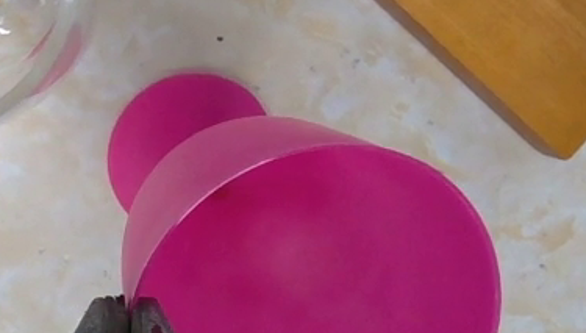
[INFO] which farther pixel (468, 27) or pixel (252, 252): pixel (468, 27)
[INFO] real distance pixel (382, 68) to pixel (468, 27): 3.7 centimeters
[INFO] depth to pixel (307, 277): 17.1 centimeters
[INFO] sensor-to-pixel (558, 96) distance: 32.4 centimeters
[INFO] pixel (119, 152) → pixel (558, 96) length: 19.1 centimeters
